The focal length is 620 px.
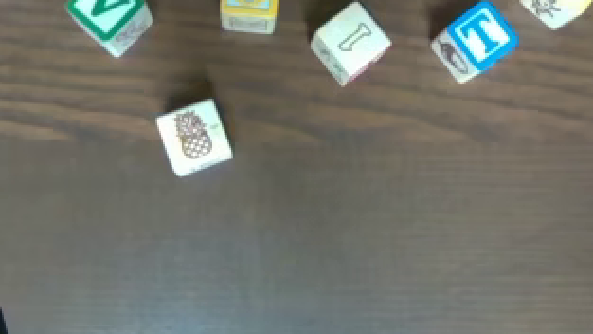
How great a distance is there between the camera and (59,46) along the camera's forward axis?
33.8 centimetres

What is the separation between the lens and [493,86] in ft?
1.172

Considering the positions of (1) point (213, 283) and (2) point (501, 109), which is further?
(2) point (501, 109)

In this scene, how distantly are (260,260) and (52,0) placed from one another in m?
0.185

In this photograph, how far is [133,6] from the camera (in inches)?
12.28

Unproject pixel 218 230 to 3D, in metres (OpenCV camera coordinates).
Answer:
(-0.042, 0.034, 0.337)

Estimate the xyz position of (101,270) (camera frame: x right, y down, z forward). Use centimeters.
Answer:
(-10.3, 5.4, 33.0)

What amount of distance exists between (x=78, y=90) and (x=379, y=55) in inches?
6.55

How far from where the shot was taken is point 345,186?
13.59 inches

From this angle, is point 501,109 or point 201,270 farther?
point 501,109

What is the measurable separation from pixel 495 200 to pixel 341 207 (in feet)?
0.290

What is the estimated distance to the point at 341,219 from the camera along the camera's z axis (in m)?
0.343

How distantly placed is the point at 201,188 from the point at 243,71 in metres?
0.070

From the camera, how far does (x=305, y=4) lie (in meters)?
0.352

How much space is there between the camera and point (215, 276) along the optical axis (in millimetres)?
335

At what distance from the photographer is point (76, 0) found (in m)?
0.310

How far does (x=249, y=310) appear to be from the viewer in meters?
0.335

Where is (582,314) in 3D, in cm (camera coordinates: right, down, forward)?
(16.1, 8.2, 35.1)

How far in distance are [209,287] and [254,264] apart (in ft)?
0.088

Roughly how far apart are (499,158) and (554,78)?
60 mm
